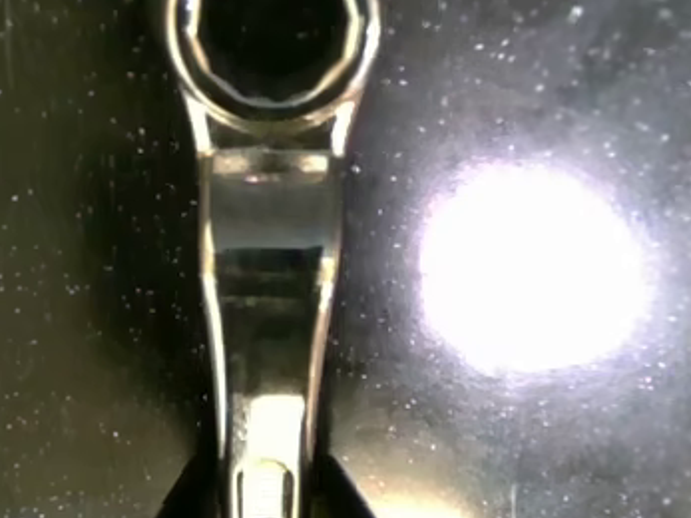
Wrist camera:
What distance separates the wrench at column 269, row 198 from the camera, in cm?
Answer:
7.4 centimetres
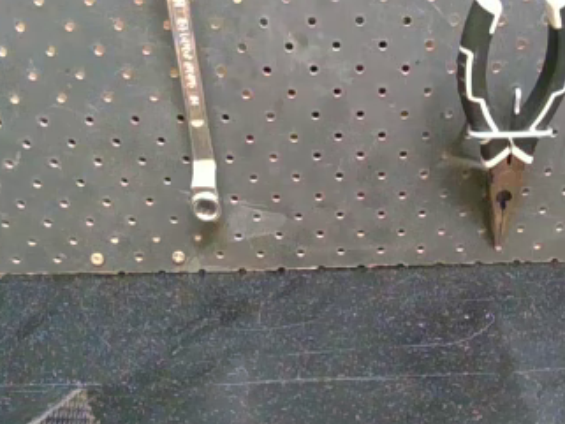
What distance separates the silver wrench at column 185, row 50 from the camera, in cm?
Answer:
30.5 centimetres
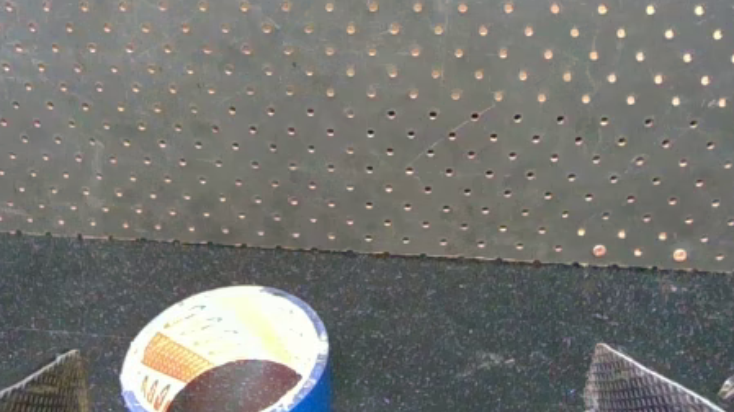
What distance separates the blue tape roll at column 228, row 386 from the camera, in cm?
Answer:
28.1 centimetres
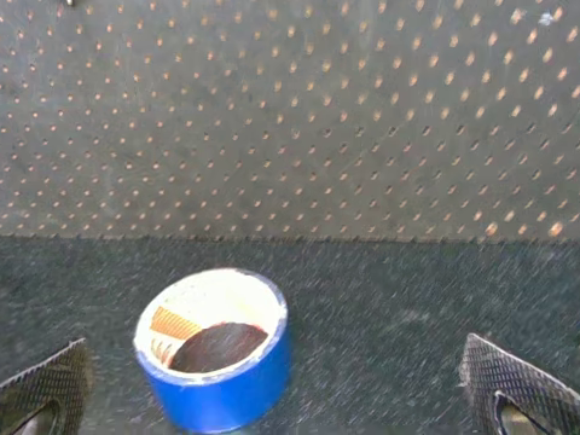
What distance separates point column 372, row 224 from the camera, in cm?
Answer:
35.8 centimetres
